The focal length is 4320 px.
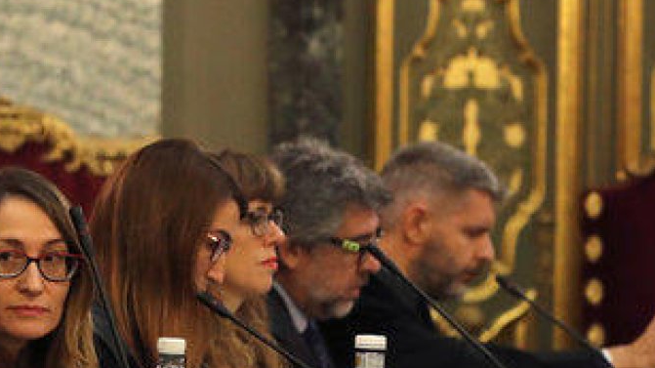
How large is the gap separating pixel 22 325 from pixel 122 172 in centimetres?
106

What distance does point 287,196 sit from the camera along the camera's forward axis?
885 centimetres

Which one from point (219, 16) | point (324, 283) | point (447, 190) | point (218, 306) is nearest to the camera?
point (218, 306)

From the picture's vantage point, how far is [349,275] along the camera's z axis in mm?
8741

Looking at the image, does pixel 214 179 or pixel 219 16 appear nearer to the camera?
pixel 214 179

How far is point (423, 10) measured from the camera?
530 inches

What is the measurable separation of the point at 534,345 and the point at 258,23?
1.49m

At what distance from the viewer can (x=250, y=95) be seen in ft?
41.5

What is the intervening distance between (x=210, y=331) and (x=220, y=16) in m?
5.49

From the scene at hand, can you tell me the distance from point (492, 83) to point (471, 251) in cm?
330

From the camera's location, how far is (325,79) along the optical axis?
1271cm

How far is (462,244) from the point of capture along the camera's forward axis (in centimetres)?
1029

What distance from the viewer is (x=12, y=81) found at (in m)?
11.1

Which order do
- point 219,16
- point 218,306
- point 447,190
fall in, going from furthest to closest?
point 219,16 > point 447,190 > point 218,306

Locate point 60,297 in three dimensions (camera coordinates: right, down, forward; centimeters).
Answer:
(-39, 16, 622)

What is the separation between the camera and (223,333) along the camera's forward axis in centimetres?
740

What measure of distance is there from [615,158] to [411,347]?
14.7 ft

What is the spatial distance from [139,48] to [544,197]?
7.92 feet

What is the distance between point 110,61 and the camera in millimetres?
11388

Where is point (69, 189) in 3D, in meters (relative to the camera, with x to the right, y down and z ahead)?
(-0.60, 0.01, 10.11)

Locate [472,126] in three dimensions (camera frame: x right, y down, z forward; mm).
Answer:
(457, -181, 13569)

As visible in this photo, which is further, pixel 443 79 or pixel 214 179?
pixel 443 79

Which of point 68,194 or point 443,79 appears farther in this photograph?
point 443,79
